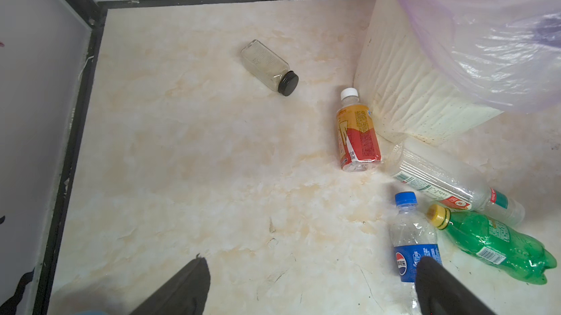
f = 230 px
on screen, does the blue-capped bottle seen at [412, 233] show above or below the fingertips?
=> above
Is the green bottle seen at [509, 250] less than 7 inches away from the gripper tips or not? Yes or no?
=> no
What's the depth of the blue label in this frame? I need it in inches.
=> 11.6 inches
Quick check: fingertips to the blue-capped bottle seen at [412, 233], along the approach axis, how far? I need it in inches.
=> 6.2 inches
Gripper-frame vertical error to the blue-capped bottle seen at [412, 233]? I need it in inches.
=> 5.8 inches down
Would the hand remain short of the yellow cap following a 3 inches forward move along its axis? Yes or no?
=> yes
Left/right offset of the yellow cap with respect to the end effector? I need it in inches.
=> 7.2 inches to the right
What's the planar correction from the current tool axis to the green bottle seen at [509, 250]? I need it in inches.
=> 10.4 inches to the right, then 6.4 inches down
